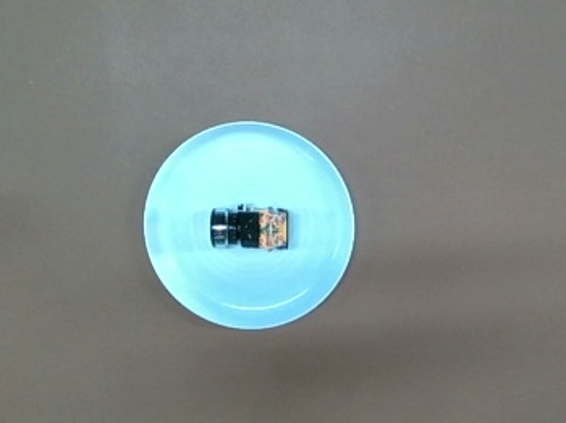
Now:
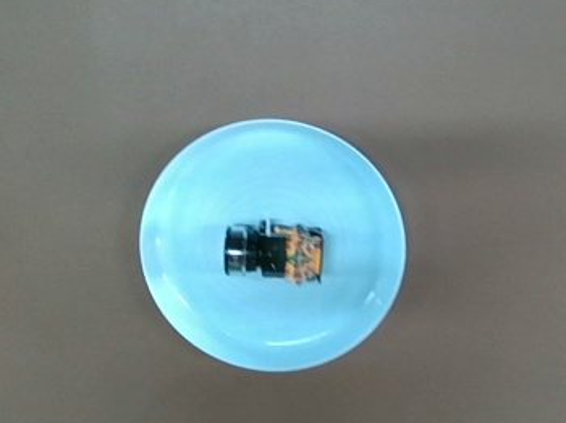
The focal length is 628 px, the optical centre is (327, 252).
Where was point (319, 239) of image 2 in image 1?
[285, 215]
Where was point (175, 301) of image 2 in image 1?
[173, 274]
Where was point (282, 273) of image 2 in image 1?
[257, 243]
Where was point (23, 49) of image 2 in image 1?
[54, 79]
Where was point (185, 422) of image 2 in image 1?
[182, 383]
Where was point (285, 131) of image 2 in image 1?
[256, 132]
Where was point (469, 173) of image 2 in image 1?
[402, 160]
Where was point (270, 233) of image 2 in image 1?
[246, 210]
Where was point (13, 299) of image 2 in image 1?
[40, 281]
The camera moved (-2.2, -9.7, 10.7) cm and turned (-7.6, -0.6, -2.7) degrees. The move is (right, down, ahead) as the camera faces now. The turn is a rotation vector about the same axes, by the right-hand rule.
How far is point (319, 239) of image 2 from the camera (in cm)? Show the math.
Same point in image 1: (285, 215)
Lens distortion: small
Corrected for the turn = (285, 215) rotated by (7.6, 0.6, 2.7) degrees = (295, 128)
Shift in y = 128 - 239 = -111 px
Pixels from centre = 128 - 252 = -124 px
Depth = (focal length * move down - pixels from centre * move ahead) / shift = (628 * (-9.7) - (-124) * 10.7) / (-111) = (-6091.6 - (-1326.8)) / (-111) = -4764.8 / (-111) = 42.9 cm
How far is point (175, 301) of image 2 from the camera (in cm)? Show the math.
Same point in image 1: (173, 274)
Lens distortion: small
Corrected for the turn = (173, 274) rotated by (7.6, 0.6, 2.7) degrees = (180, 183)
Shift in y = 183 - 301 = -118 px
Pixels from centre = 183 - 252 = -69 px
Depth = (focal length * move down - pixels from centre * move ahead) / shift = (628 * (-9.7) - (-69) * 10.7) / (-118) = (-6091.6 - (-738.3)) / (-118) = -5353.3 / (-118) = 45.4 cm
